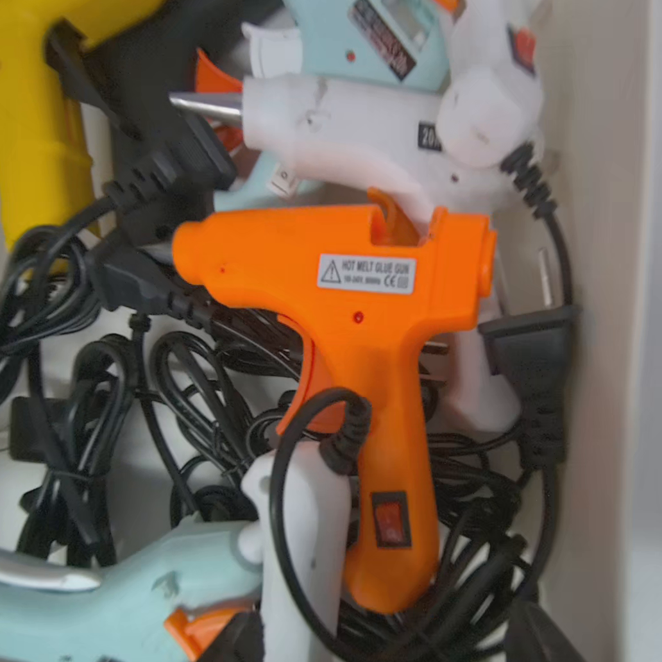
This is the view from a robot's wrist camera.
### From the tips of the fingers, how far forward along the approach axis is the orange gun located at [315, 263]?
5.9 centimetres

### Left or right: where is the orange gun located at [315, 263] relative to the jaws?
Left

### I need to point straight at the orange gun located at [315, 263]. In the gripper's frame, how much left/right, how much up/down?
1.1 centimetres to the left / 5.9 centimetres up

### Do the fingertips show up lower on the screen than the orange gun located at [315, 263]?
Yes

